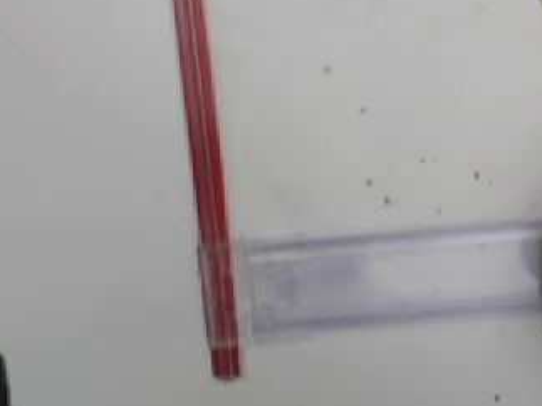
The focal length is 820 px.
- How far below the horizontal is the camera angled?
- 79 degrees
